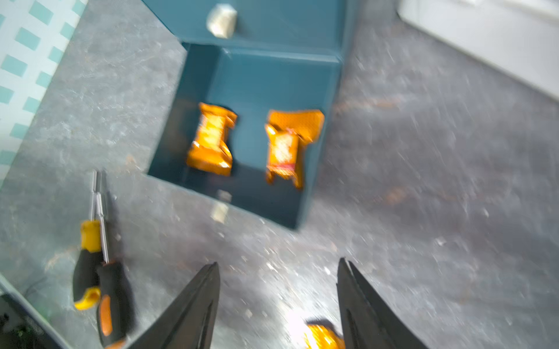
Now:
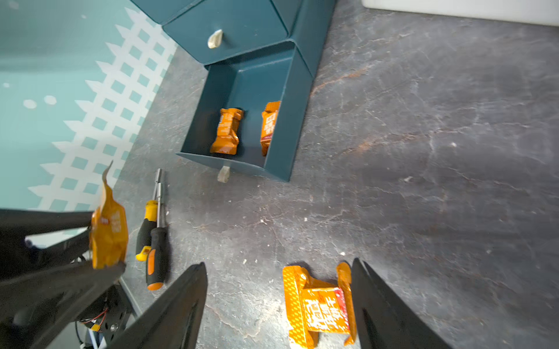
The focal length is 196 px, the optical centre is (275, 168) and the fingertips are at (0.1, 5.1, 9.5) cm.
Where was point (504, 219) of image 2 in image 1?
[525, 294]
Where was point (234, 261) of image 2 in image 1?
[234, 312]
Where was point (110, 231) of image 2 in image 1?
out of view
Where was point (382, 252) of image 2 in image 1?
[413, 317]
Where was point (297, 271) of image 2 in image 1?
[322, 333]
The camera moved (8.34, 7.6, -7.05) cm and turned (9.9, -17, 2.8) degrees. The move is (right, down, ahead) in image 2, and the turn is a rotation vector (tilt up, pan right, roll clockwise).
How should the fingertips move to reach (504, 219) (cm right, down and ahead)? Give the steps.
In image 1: (525, 294)
Lens distortion: small
Without the rotation = (525, 294) rotated by (-9.9, 17, -2.8) degrees = (922, 465)
Shift in x = 922 - 504 = 418 px
Pixels from centre = 922 - 275 = 647 px
Depth = (focal length * move right - pixels from centre * move ahead) / shift = (196 * 8.34 - 647 * (-7.05)) / 418 = (1634.64 - (-4561.35)) / 418 = 6195.99 / 418 = 14.8 cm
Right of the camera ~ 17.4 cm
Down from the camera ~ 3.6 cm
From the fingertips = (right, down, depth) - fingertips = (17.4, 3.6, 14.8) - (0.1, 5.1, 9.5) = (17.3, -1.5, 5.3) cm
Would closing now pinch that exact spot? no
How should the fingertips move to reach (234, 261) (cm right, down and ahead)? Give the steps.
In image 1: (234, 312)
Lens distortion: small
Without the rotation = (234, 312) rotated by (-9.9, 17, -2.8) degrees = (300, 370)
Shift in y = 370 - 261 = 109 px
Pixels from centre = 370 - 168 = 202 px
Depth = (focal length * move down - pixels from centre * move ahead) / shift = (196 * 7.6 - 202 * (-7.05)) / 109 = (1489.6 - (-1424.1)) / 109 = 2913.7 / 109 = 26.7 cm
Right of the camera ~ -5.5 cm
Down from the camera ~ 11.8 cm
From the fingertips = (right, down, depth) - fingertips = (-5.5, 11.8, 26.7) - (0.1, 5.1, 9.5) = (-5.6, 6.7, 17.2) cm
Would closing now pinch that exact spot? no
